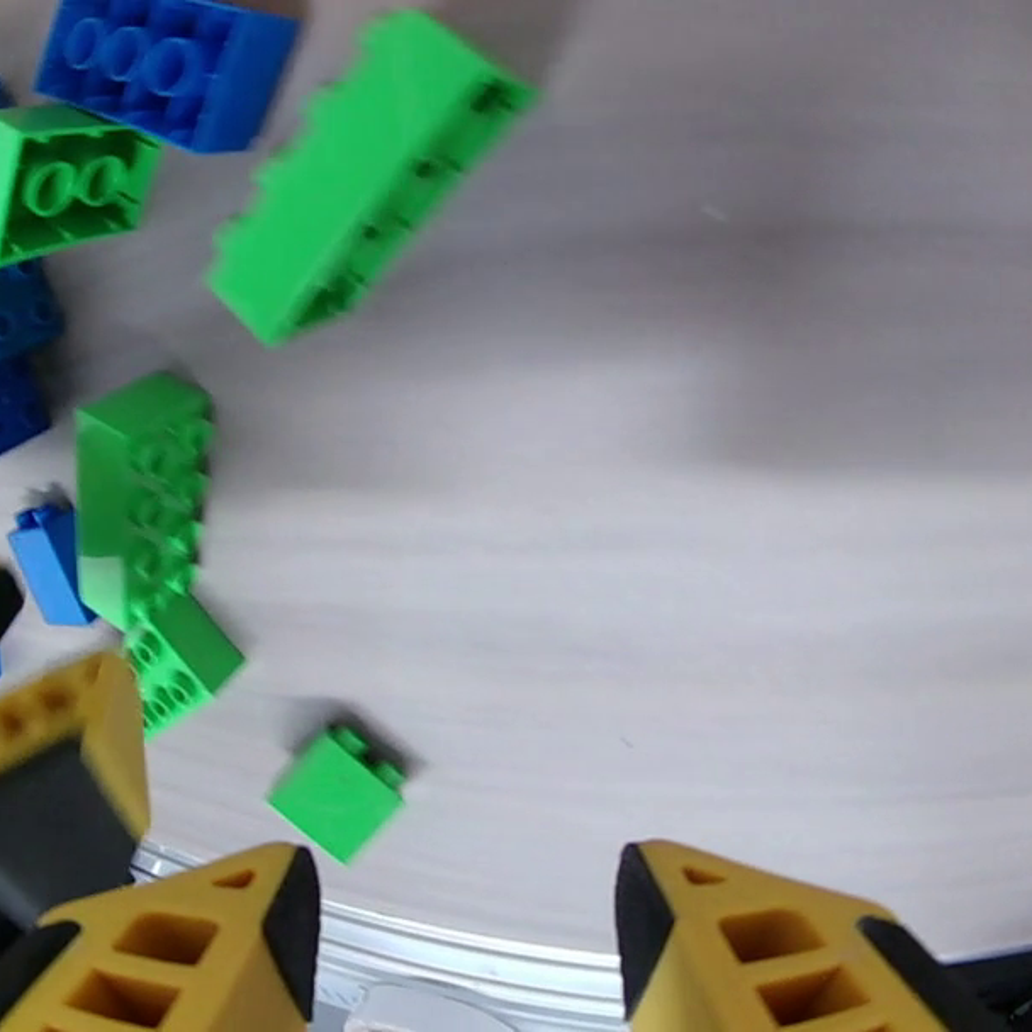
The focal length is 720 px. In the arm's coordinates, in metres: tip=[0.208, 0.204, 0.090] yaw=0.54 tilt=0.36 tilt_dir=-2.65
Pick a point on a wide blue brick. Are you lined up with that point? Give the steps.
Wide blue brick: pixel (179, 70)
Going straight down, the gripper lands at: (616, 596)
Error right in the image ≈ -0.087 m
Error up in the image ≈ 0.117 m
Image right, in the arm's axes = (cos(yaw), sin(yaw)) = (cos(0.54), sin(0.54)) = (0.858, 0.514)
Image up, in the arm's axes = (-sin(yaw), cos(yaw)) = (-0.514, 0.858)
Move = error right * image right + error up * image up = -0.087 * (0.858, 0.514) + 0.117 * (-0.514, 0.858) = (-0.135, 0.056) m
Target = tip + move = (0.208, 0.204) + (-0.135, 0.056) = (0.073, 0.260) m
Length of the move = sqrt((-0.135)^2 + 0.056^2) = 0.146 m
Lined up (within 0.02 m)? 0.146 >= 0.02, so no
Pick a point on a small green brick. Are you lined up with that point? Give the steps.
Small green brick: pixel (340, 793)
Going straight down, the gripper lands at: (616, 596)
Error right in the image ≈ -0.068 m
Error up in the image ≈ -0.070 m
Image right, in the arm's axes = (cos(yaw), sin(yaw)) = (cos(0.54), sin(0.54)) = (0.858, 0.514)
Image up, in the arm's axes = (-sin(yaw), cos(yaw)) = (-0.514, 0.858)
Move = error right * image right + error up * image up = -0.068 * (0.858, 0.514) + (-0.070) * (-0.514, 0.858) = (-0.022, -0.095) m
Target = tip + move = (0.208, 0.204) + (-0.022, -0.095) = (0.186, 0.109) m
Length of the move = sqrt((-0.022)^2 + (-0.095)^2) = 0.098 m
Lined up (within 0.02 m)? 0.098 >= 0.02, so no
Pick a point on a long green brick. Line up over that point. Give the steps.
Long green brick: pixel (141, 442)
Going straight down, the gripper lands at: (616, 596)
Error right in the image ≈ -0.103 m
Error up in the image ≈ 0.035 m
Image right, in the arm's axes = (cos(yaw), sin(yaw)) = (cos(0.54), sin(0.54)) = (0.858, 0.514)
Image up, in the arm's axes = (-sin(yaw), cos(yaw)) = (-0.514, 0.858)
Move = error right * image right + error up * image up = -0.103 * (0.858, 0.514) + 0.035 * (-0.514, 0.858) = (-0.106, -0.023) m
Target = tip + move = (0.208, 0.204) + (-0.106, -0.023) = (0.102, 0.181) m
Length of the move = sqrt((-0.106)^2 + (-0.023)^2) = 0.108 m
Lined up already (within 0.02 m)? 0.108 >= 0.02, so no
